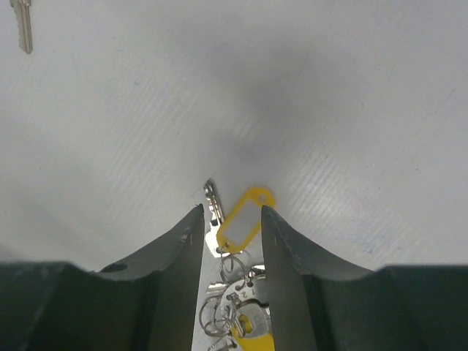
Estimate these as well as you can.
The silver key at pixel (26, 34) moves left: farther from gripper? yes
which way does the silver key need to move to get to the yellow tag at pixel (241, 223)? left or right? right
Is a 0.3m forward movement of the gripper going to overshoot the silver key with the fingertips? yes
